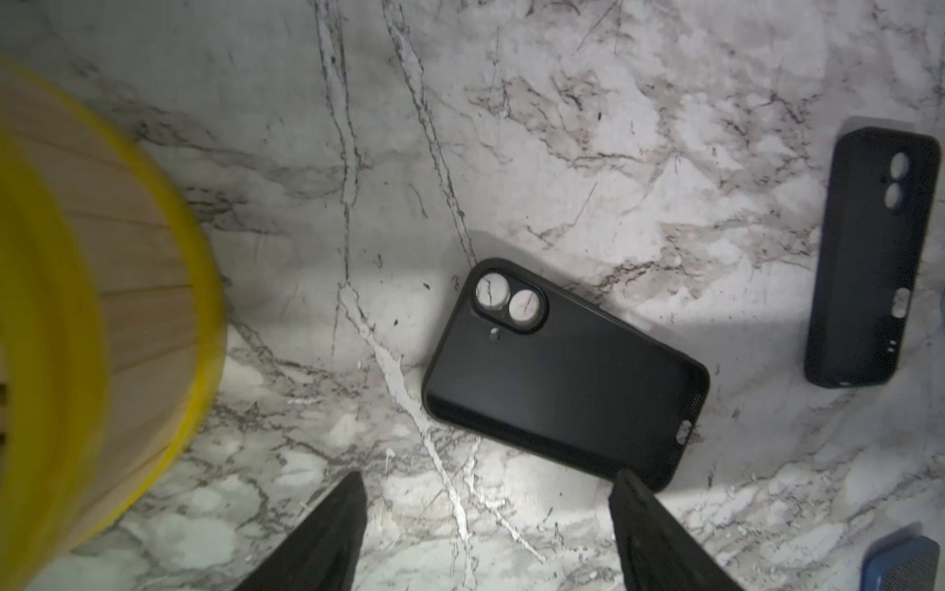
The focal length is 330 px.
<question>Which of right or left would make the claim 'the yellow-rimmed spool isn't on the gripper's ___' the truth, judging by the camera view?</question>
<answer>Right.</answer>
<question>If the yellow-rimmed spool were removed, would the number of items to the right of the gripper, from the camera's view, go down?</question>
<answer>No.</answer>
